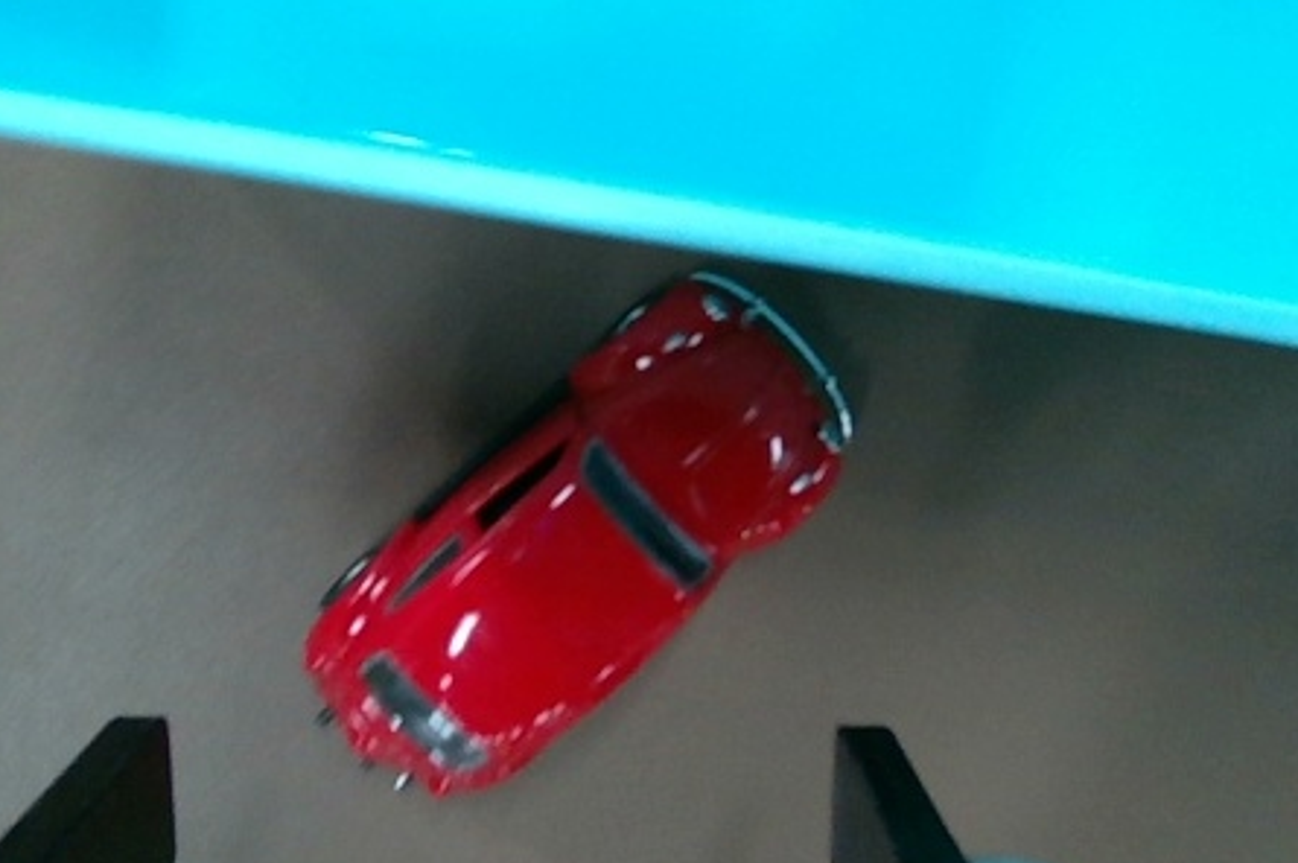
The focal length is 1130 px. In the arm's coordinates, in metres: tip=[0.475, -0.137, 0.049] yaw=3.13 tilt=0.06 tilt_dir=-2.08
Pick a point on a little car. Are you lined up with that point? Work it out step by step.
Little car: pixel (692, 435)
Spot straight below the gripper: (517, 681)
Gap right in the picture ≈ 0.032 m
Gap up in the picture ≈ 0.040 m
Picture right, in the arm's axes = (cos(yaw), sin(yaw)) = (cos(3.13), sin(3.13)) = (-1.000, 0.012)
Picture up, in the arm's axes = (-sin(yaw), cos(yaw)) = (-0.012, -1.000)
Move = gap right * picture right + gap up * picture up = 0.032 * (-1.000, 0.012) + 0.040 * (-0.012, -1.000) = (-0.032, -0.040) m
New position = tip + move = (0.475, -0.137) + (-0.032, -0.040) = (0.443, -0.177) m
Length of the move = sqrt((-0.032)^2 + (-0.040)^2) = 0.051 m
Lined up (within 0.02 m)? 0.051 >= 0.02, so no
